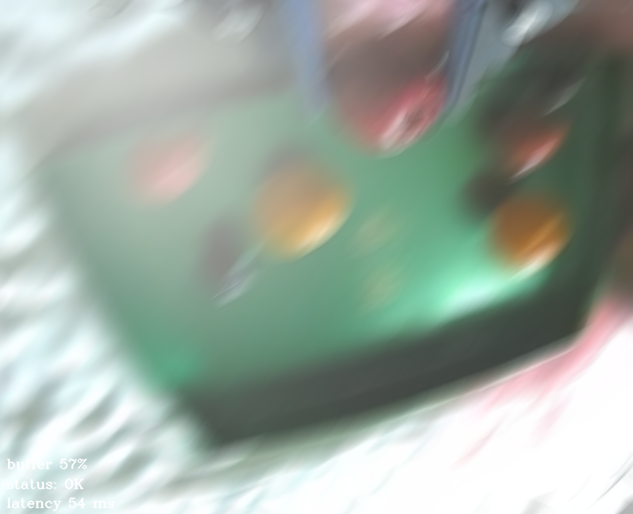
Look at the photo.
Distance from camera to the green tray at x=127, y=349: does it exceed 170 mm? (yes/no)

yes

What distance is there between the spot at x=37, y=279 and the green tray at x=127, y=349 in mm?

68

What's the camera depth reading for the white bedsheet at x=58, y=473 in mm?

295

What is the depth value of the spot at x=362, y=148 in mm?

204

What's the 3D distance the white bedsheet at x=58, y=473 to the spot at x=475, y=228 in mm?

393

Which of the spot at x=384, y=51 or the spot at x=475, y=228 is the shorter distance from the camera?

spot at x=384, y=51

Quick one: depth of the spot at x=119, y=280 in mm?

223

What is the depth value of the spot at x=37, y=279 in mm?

211

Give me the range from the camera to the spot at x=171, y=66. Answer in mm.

162

